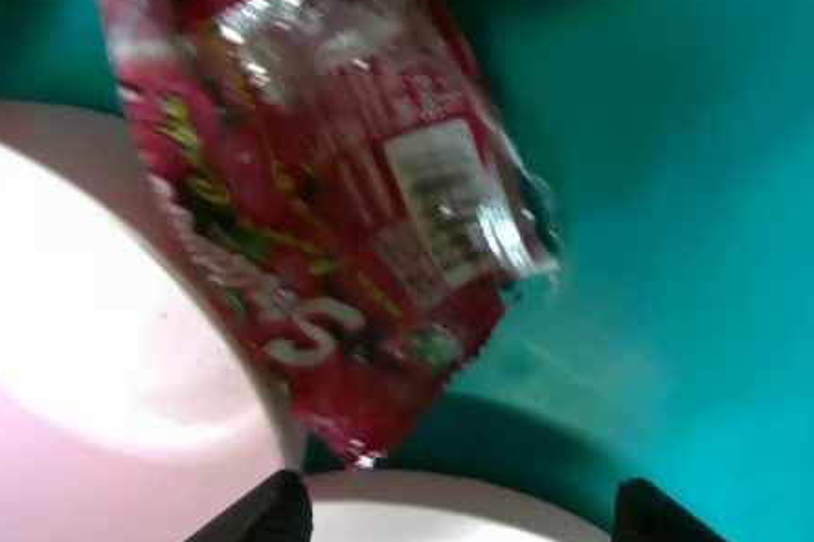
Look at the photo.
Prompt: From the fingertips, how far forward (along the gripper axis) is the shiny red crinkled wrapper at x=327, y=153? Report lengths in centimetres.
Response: 3.3 centimetres

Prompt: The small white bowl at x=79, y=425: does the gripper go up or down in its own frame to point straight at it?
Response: down

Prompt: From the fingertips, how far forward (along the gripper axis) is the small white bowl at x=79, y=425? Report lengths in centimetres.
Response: 6.0 centimetres

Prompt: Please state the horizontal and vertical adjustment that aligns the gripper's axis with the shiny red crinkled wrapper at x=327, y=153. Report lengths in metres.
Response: left 0.023 metres and up 0.048 metres

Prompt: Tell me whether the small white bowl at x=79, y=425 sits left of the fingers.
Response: yes

